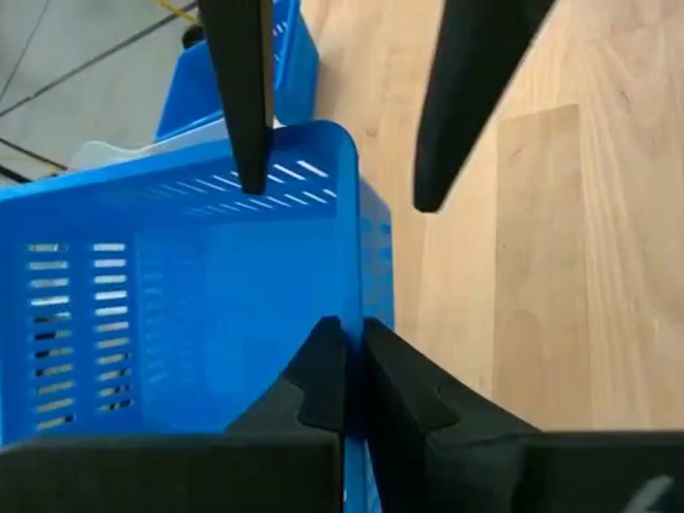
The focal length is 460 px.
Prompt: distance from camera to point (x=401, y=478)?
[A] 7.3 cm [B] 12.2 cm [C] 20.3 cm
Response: A

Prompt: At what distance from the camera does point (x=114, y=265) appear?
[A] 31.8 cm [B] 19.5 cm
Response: B

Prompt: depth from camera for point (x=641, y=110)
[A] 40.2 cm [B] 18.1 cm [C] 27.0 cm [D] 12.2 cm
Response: C

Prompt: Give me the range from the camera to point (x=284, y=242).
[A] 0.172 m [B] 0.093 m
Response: A

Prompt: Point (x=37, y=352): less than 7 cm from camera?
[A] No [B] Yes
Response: A

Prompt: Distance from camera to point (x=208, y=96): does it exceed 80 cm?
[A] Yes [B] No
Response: B

